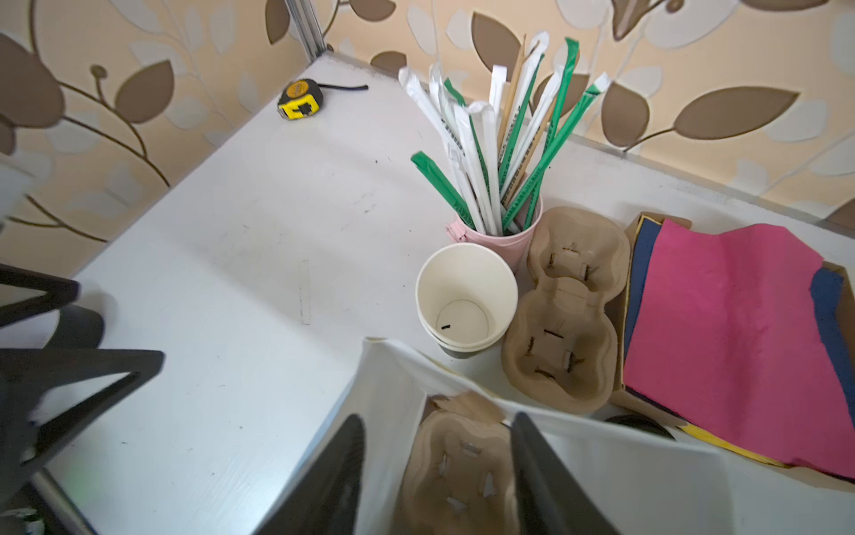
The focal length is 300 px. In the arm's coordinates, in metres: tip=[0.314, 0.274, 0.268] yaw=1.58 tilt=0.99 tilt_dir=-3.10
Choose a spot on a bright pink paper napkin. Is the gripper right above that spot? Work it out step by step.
Bright pink paper napkin: pixel (726, 357)
Going straight down, the gripper lands at: (447, 444)
Offset right in the picture ≈ 0.268 m
Offset up in the picture ≈ 0.068 m
Picture right, in the arm's axes = (cos(yaw), sin(yaw)) = (cos(1.58), sin(1.58)) = (-0.009, 1.000)
Picture up, in the arm's axes = (-sin(yaw), cos(yaw)) = (-1.000, -0.009)
Move = offset right * picture right + offset up * picture up = 0.268 * (-0.009, 1.000) + 0.068 * (-1.000, -0.009) = (-0.070, 0.267) m
Target = tip + move = (0.314, 0.274) + (-0.070, 0.267) = (0.244, 0.541) m
Length of the move = sqrt((-0.070)^2 + 0.267^2) = 0.276 m
Lined up (within 0.02 m)? 0.276 >= 0.02, so no
